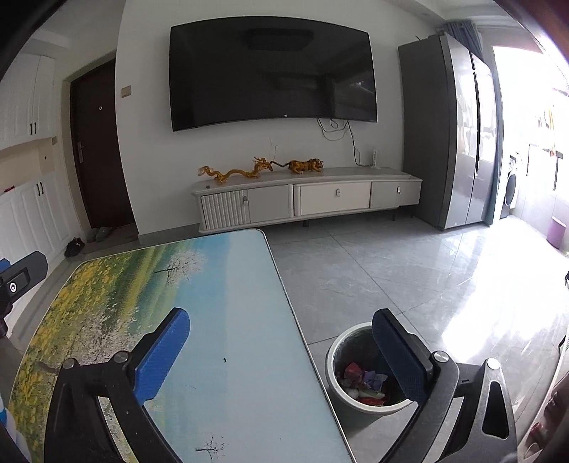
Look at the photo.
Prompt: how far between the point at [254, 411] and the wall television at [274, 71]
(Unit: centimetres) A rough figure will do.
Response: Roughly 169 centimetres

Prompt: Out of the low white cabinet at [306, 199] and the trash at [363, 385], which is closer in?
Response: The trash

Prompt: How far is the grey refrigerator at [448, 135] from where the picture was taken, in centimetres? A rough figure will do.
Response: Roughly 115 centimetres

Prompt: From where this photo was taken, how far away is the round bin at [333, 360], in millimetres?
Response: Roughly 430 millimetres

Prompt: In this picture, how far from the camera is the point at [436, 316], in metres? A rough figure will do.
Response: Roughly 0.79 metres

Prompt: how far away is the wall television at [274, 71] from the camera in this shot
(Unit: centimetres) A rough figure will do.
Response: Roughly 115 centimetres

